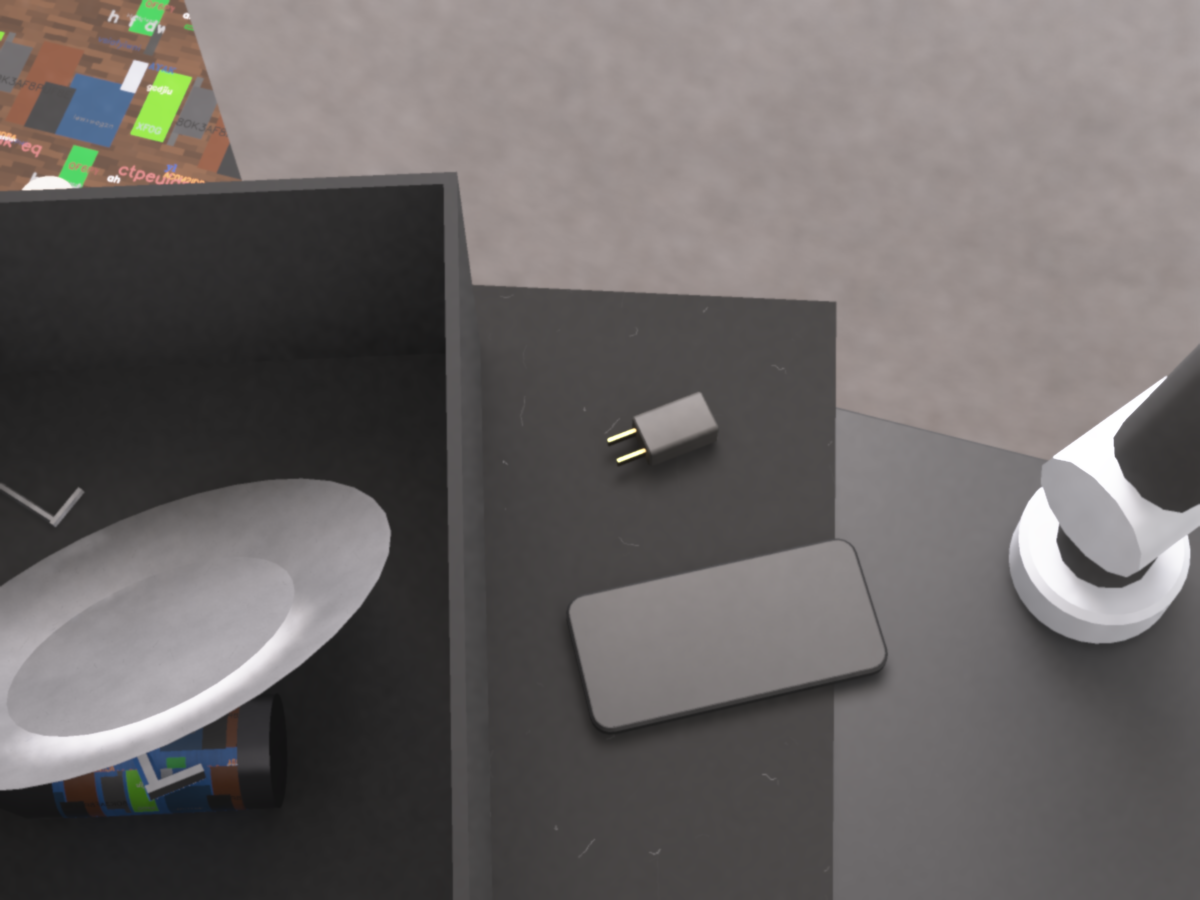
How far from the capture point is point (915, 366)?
157.0 cm

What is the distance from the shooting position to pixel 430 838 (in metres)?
0.930

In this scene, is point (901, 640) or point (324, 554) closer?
point (324, 554)

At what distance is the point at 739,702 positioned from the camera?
0.954 m

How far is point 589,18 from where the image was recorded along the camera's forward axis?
1278 mm

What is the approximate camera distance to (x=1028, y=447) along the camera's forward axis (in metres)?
1.640

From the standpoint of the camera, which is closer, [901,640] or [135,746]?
[135,746]

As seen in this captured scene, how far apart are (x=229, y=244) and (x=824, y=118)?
0.515 meters

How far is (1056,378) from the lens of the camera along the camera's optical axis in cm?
152.4

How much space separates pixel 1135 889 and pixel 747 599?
23.3 centimetres

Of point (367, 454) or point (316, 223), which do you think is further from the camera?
point (367, 454)

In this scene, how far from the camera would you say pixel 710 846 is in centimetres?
93.1

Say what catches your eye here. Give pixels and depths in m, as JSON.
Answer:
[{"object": "plate", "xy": [175, 620], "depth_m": 0.909}]

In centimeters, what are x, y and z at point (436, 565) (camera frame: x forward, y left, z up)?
(99.0, 8.4, -5.9)

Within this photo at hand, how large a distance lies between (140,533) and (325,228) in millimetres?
194

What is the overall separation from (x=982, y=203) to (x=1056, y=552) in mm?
444

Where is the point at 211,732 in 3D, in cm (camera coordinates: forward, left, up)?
(89.7, 18.1, -13.2)

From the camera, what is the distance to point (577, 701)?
3.155 ft
